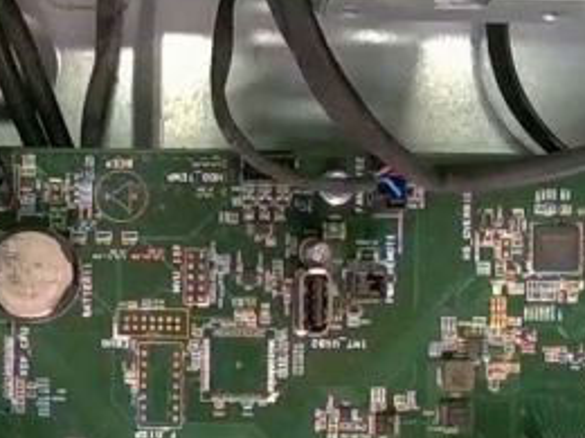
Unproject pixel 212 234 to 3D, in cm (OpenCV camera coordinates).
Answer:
(-1.9, 0.4, 20.9)

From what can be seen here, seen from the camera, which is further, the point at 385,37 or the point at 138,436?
the point at 385,37

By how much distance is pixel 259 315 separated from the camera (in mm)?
209

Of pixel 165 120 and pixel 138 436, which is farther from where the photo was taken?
pixel 165 120

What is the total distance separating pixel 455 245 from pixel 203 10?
0.282ft

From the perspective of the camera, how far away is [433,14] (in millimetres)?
141

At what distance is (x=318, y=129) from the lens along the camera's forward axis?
22.5 centimetres

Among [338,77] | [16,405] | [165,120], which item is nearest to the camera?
[338,77]

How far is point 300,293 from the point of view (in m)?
0.198

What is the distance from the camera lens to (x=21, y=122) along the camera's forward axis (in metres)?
0.217

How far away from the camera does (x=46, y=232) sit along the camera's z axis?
20.1 centimetres

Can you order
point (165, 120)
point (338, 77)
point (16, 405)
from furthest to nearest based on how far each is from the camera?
point (165, 120) → point (16, 405) → point (338, 77)

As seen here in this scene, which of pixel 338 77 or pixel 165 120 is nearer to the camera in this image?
pixel 338 77

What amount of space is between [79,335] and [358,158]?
3.07 inches

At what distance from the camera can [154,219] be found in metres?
0.209

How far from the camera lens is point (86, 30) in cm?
22.8

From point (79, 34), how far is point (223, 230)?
0.065m

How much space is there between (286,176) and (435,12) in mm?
73

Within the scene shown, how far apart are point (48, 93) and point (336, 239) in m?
0.080

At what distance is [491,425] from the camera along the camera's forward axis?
0.692ft

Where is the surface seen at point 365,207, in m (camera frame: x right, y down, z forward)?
(0.017, -0.002, 0.213)

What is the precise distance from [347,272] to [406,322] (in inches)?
0.74

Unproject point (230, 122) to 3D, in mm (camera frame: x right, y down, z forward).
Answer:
(-15, -22, 210)
